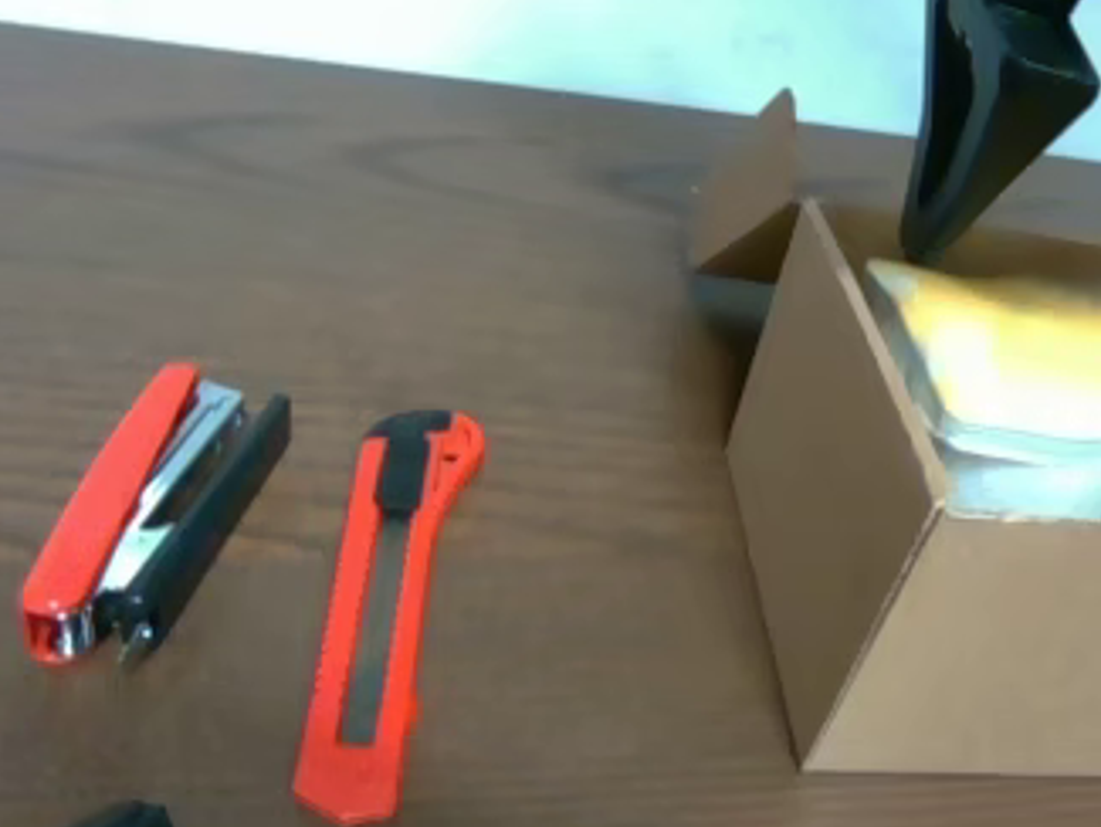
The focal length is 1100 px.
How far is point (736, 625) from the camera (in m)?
0.327
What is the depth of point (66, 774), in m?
0.244
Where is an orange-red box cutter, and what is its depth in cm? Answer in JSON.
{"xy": [421, 449], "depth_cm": 34.1}
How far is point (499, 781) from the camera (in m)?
0.269
